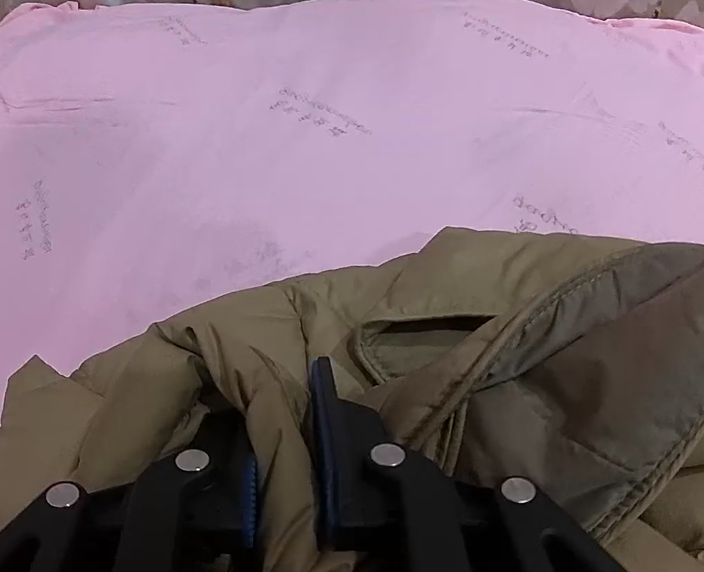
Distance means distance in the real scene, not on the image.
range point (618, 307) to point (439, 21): 37.7 cm
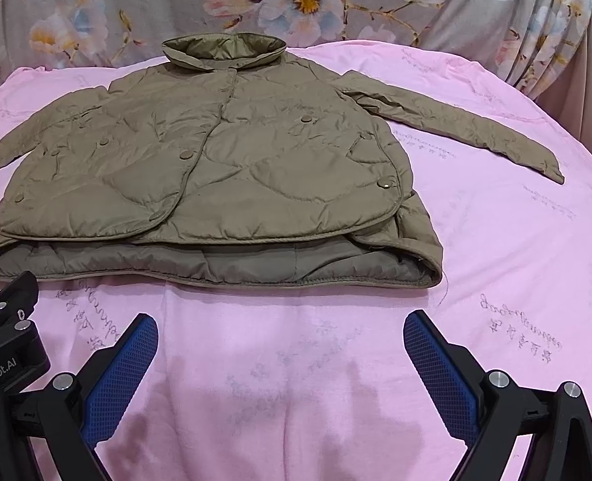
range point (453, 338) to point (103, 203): 28.6 cm
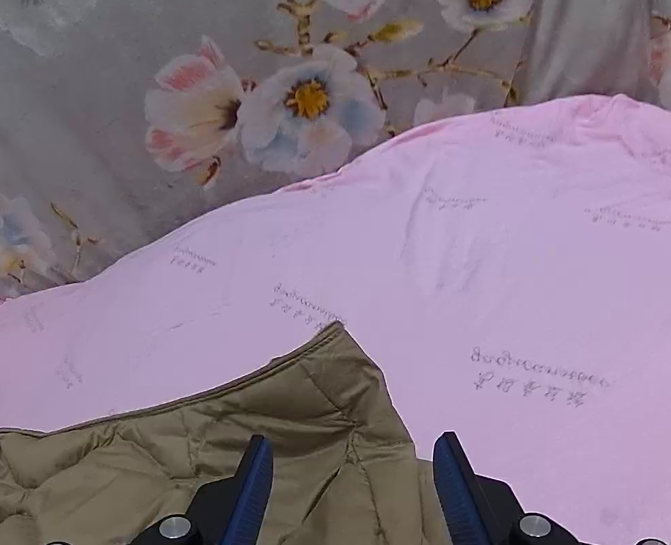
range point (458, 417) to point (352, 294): 17.9 cm
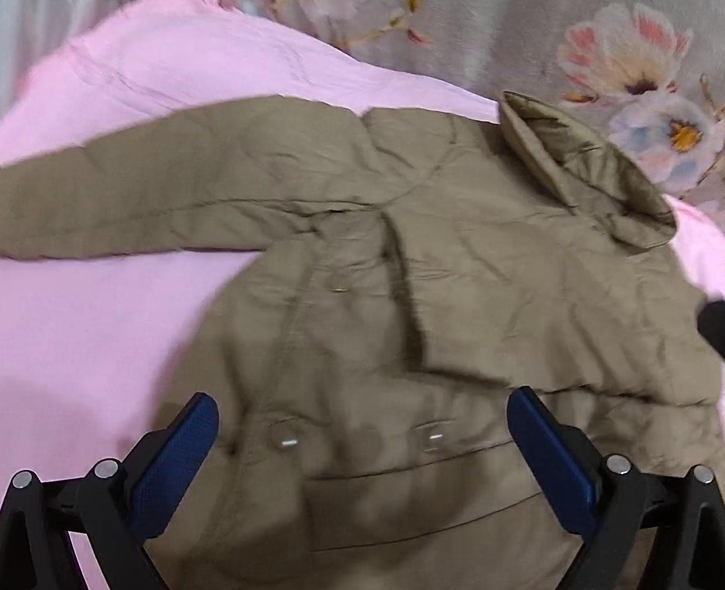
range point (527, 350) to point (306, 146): 21.6 cm
